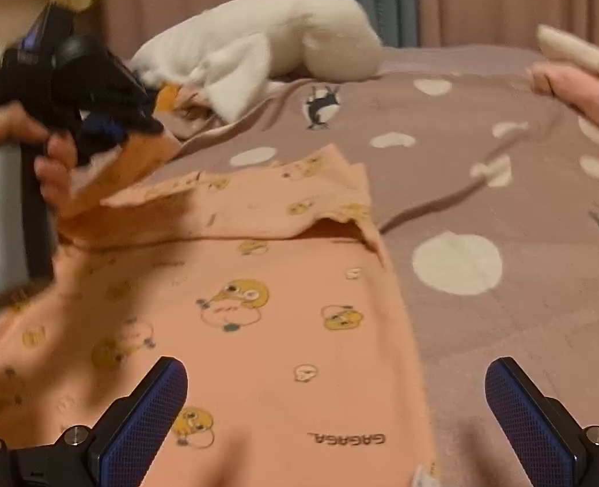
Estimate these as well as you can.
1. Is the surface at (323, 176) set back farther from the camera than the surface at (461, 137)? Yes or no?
no
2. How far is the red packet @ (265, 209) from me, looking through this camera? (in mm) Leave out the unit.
not in view
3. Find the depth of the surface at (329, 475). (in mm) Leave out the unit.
123
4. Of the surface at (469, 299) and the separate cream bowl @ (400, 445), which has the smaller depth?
not found
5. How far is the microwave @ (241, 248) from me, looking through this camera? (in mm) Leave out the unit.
microwave not found
